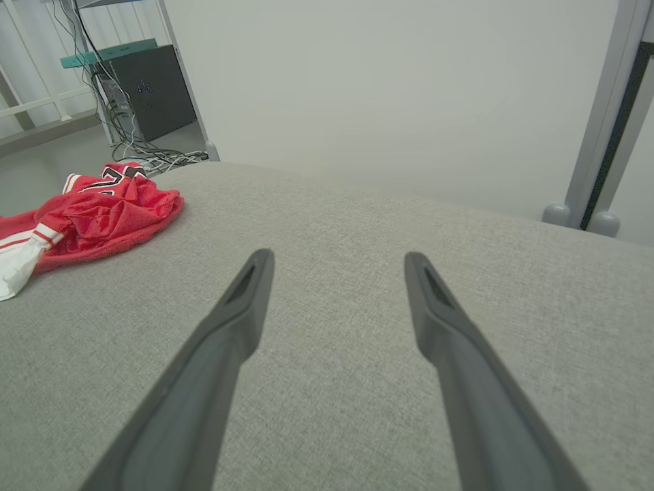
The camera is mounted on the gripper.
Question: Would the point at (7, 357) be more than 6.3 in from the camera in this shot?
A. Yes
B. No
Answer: A

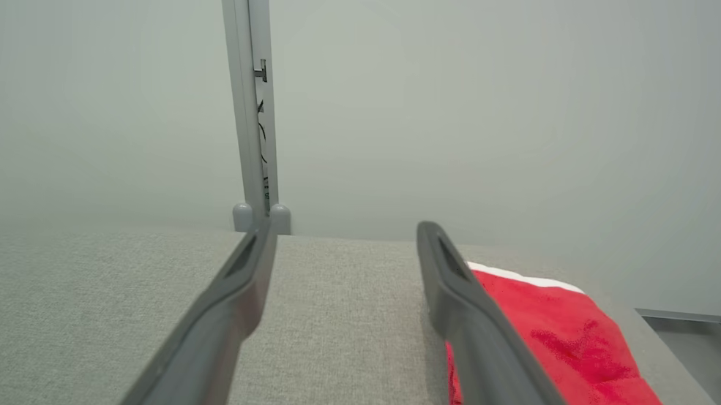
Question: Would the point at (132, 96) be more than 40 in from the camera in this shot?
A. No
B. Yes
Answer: A

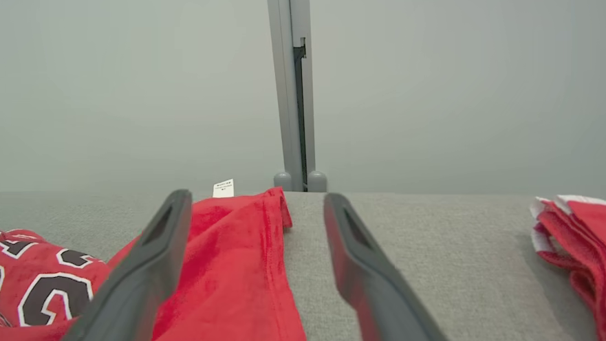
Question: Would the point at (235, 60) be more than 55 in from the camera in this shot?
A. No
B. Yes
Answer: A

